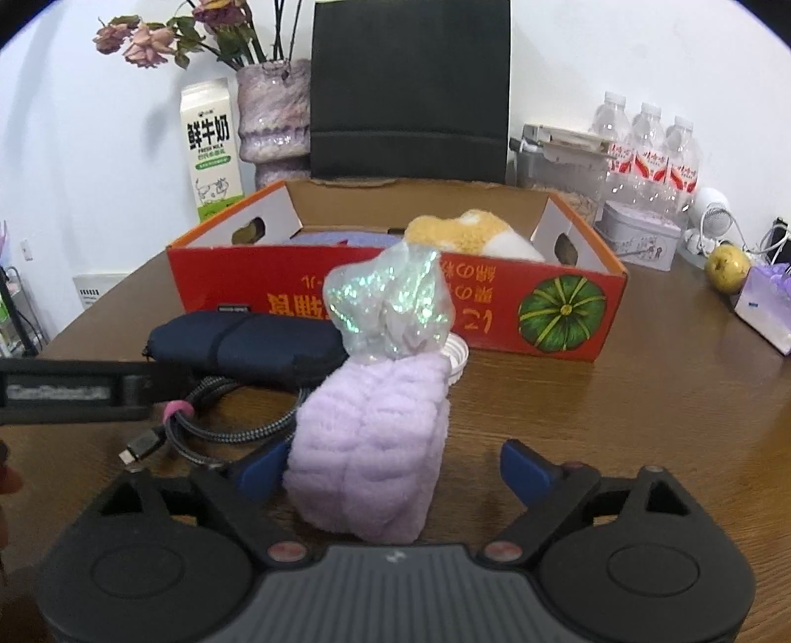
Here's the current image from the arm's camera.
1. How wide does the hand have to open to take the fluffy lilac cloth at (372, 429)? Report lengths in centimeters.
6.2 centimeters
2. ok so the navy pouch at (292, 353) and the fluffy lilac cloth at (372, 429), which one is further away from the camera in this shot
the navy pouch
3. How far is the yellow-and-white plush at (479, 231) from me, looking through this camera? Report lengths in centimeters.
29.3 centimeters
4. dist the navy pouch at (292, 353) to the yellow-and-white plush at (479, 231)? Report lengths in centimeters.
19.4 centimeters
